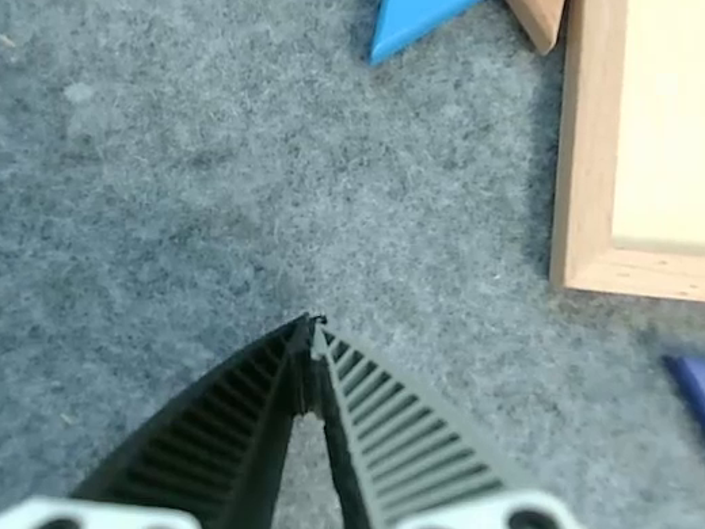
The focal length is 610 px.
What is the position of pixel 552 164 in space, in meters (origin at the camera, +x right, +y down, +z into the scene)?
(0.045, -0.022, 0.139)

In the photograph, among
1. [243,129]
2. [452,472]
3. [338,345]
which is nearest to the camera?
[452,472]

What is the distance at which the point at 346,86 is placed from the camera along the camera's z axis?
136 millimetres

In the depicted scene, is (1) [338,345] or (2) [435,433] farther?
(1) [338,345]

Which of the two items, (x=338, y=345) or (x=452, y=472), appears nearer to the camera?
(x=452, y=472)

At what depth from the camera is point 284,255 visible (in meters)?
0.14

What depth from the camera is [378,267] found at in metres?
0.14

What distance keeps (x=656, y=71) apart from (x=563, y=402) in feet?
0.25

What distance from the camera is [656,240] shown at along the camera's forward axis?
0.451ft

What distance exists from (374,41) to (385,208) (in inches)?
1.41

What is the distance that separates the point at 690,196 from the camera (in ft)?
0.45

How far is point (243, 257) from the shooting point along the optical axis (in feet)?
0.44

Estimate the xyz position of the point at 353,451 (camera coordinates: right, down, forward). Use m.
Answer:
(0.000, 0.026, 0.087)

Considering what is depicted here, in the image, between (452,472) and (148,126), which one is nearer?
(452,472)

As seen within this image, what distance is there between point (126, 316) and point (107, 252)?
0.048 ft

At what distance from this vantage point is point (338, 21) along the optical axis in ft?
0.45

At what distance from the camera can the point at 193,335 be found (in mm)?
133

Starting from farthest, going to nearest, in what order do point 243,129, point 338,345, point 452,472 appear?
1. point 243,129
2. point 338,345
3. point 452,472

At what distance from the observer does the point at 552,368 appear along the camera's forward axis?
13.7 centimetres

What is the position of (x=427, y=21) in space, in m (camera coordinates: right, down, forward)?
(0.016, -0.052, 0.130)

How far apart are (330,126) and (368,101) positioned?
10 millimetres

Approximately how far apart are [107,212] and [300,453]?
0.220ft
